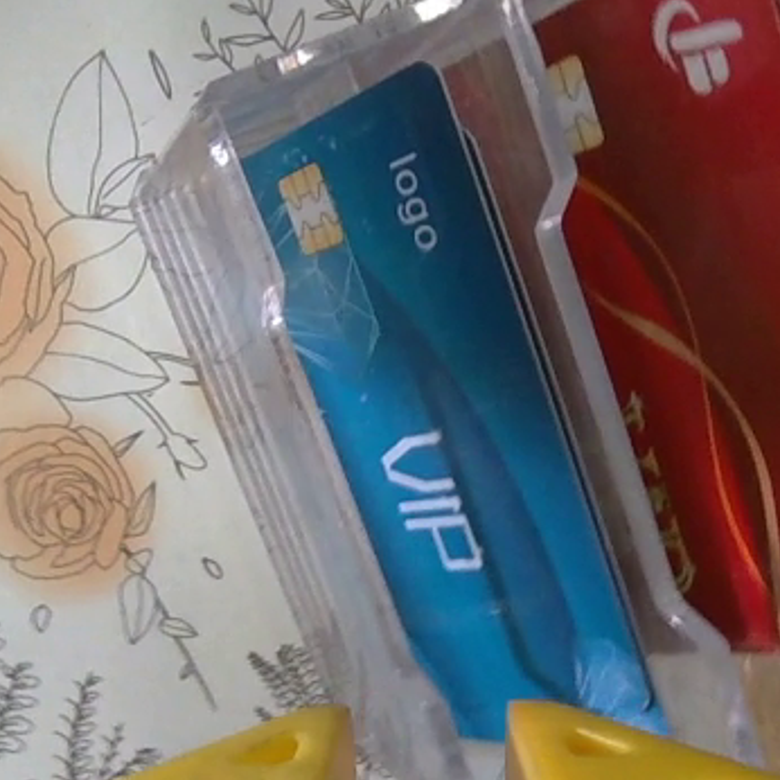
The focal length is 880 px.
If the aim is to nudge the blue credit card at pixel (438,411) so it ends up further from the red credit card at pixel (742,321), should the gripper contact the blue credit card at pixel (438,411) on its right or left side from the camera's perspective?
(a) left (b) right
(b)
After trading the spots of the blue credit card at pixel (438,411) and the red credit card at pixel (742,321), which way would the red credit card at pixel (742,321) have moved in the picture, left or right?
(a) right (b) left
(b)
